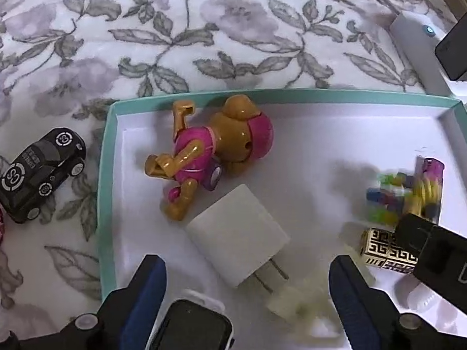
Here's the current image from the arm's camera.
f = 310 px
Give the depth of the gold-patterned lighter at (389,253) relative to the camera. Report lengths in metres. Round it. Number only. 0.18
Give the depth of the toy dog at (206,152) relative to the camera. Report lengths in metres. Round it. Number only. 0.17
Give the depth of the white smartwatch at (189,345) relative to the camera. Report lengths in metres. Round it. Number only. 0.11
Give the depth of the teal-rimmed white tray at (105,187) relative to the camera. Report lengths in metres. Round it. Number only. 0.16
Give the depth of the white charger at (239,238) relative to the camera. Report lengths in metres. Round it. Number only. 0.16
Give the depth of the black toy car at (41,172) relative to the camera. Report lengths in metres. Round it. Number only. 0.16
